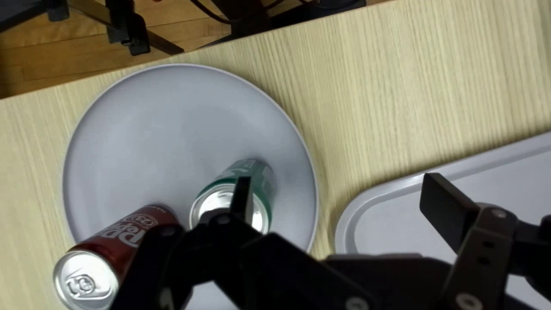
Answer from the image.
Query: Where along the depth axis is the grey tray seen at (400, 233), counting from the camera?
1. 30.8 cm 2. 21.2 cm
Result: 1. 30.8 cm
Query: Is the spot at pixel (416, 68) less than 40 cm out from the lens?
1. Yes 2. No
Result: 1. Yes
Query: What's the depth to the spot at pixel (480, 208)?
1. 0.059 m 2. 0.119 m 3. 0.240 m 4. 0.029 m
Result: 2. 0.119 m
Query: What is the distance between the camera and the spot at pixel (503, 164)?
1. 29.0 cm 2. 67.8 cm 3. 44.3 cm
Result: 1. 29.0 cm
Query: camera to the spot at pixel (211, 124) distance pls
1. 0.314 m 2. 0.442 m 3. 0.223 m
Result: 1. 0.314 m
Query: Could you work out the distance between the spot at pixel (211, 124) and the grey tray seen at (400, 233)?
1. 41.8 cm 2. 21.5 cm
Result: 2. 21.5 cm
